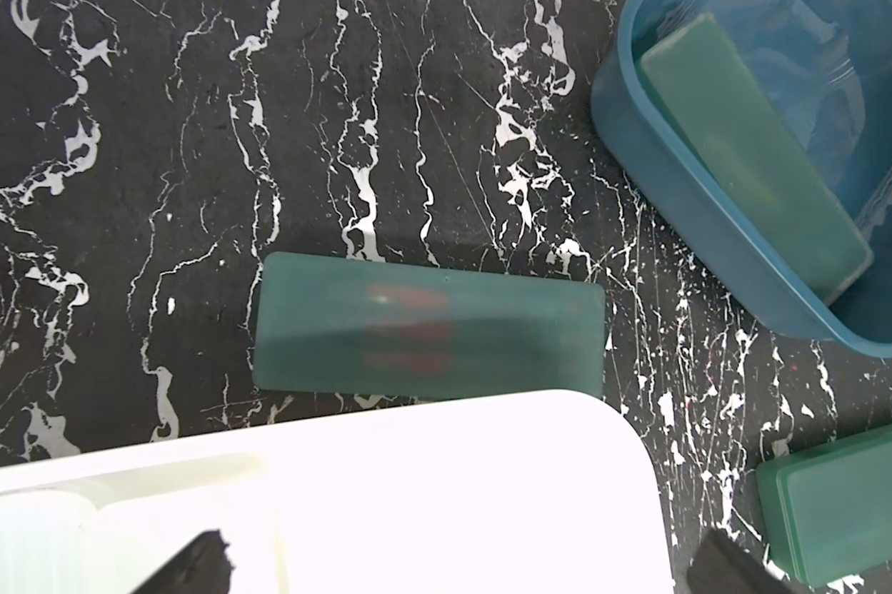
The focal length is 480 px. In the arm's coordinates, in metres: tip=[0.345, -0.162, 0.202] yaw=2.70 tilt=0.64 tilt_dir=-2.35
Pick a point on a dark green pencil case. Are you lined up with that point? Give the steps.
Dark green pencil case: at (428, 332)
Spot straight below the gripper: (387, 423)
Error right in the picture: about 0.019 m
Error up in the picture: about 0.048 m
Picture right, in the arm's axes = (cos(yaw), sin(yaw)) = (cos(2.70), sin(2.70)) = (-0.904, 0.427)
Picture up, in the arm's axes = (-sin(yaw), cos(yaw)) = (-0.427, -0.904)
Move = error right * picture right + error up * picture up = 0.019 * (-0.904, 0.427) + 0.048 * (-0.427, -0.904) = (-0.038, -0.035) m
Target = tip + move = (0.345, -0.162) + (-0.038, -0.035) = (0.307, -0.197) m
Distance to move = sqrt((-0.038)^2 + (-0.035)^2) = 0.052 m
Lined up (within 0.02 m)? 0.052 >= 0.02, so no
